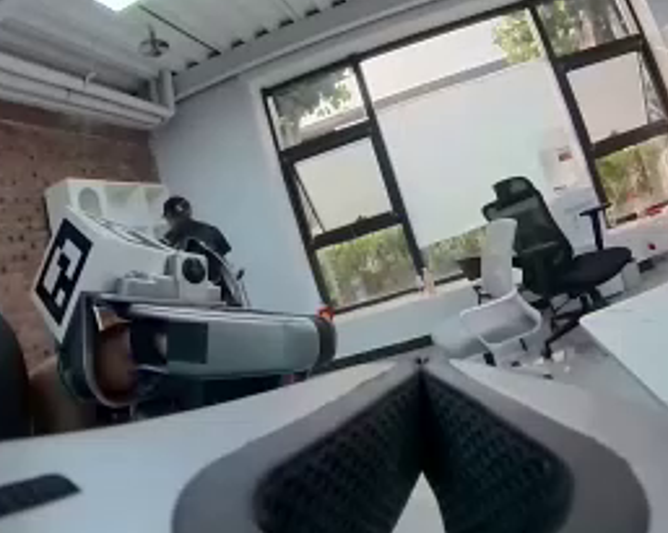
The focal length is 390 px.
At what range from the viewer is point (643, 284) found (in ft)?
7.81

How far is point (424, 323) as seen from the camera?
3337mm

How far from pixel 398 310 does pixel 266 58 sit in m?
2.54

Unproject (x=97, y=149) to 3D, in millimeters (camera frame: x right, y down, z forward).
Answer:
(-2038, -887, 3121)

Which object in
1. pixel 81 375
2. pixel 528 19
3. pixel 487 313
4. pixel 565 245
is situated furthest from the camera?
pixel 528 19

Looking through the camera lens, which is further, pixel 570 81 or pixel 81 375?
pixel 570 81

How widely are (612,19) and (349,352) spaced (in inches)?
156.83

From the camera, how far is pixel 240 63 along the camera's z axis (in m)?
3.31

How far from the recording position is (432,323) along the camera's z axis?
331.5cm

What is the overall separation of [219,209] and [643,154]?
3973 mm

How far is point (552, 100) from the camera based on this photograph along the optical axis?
2869mm

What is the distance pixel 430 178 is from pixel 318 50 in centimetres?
154.4

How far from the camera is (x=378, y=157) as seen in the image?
3.43m

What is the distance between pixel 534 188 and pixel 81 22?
3.42 meters

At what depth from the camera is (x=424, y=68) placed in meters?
3.17

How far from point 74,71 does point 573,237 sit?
407.6cm

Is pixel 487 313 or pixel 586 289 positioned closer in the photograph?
pixel 487 313

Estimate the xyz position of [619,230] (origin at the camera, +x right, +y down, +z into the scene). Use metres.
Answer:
(2.273, -0.204, 2.626)

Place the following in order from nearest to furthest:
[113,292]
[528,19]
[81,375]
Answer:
1. [81,375]
2. [113,292]
3. [528,19]

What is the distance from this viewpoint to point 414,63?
3.19 m

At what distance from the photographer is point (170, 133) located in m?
3.81

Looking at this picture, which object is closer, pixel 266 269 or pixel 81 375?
pixel 81 375

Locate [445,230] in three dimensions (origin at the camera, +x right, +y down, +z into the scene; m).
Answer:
(0.972, -0.302, 3.348)
